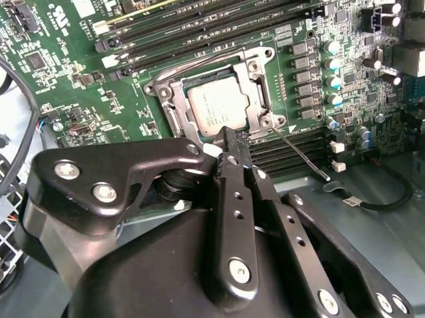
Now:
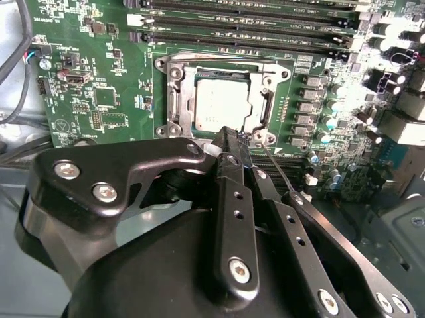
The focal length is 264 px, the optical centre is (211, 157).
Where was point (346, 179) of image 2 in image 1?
[378, 132]
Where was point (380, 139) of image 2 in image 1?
[398, 79]
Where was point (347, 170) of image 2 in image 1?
[376, 123]
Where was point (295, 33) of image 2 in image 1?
[263, 9]
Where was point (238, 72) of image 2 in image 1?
[222, 69]
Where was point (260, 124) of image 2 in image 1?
[263, 109]
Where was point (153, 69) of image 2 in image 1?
[145, 96]
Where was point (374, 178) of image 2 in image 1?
[410, 122]
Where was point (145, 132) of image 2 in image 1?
hidden
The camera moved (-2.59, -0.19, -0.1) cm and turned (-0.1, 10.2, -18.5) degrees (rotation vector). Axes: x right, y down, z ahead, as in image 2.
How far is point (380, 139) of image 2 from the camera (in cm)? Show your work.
Match in image 1: (398, 79)
Lens distortion: small
Corrected for the turn = (398, 79) rotated by (0.1, -10.2, 18.5) degrees = (348, 136)
Parallax in x = 348 − 380 = -32 px
Pixels from centre = 348 − 211 = 137 px
Depth = (focal length × move right − pixels from centre × move ahead) / parallax = (264 × (-2.59) − 137 × (-0.1)) / (-32) = (-683.76 − (-13.7)) / (-32) = -670.06 / (-32) = 20.9 cm
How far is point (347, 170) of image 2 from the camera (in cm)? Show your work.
Match in image 1: (376, 123)
Lens distortion: small
Corrected for the turn = (376, 123) rotated by (0.1, -10.2, 18.5) degrees = (319, 168)
Parallax in x = 319 − 347 = -28 px
Pixels from centre = 319 − 211 = 108 px
Depth = (focal length × move right − pixels from centre × move ahead) / parallax = (264 × (-2.59) − 108 × (-0.1)) / (-28) = (-683.76 − (-10.8)) / (-28) = -672.96 / (-28) = 24.0 cm
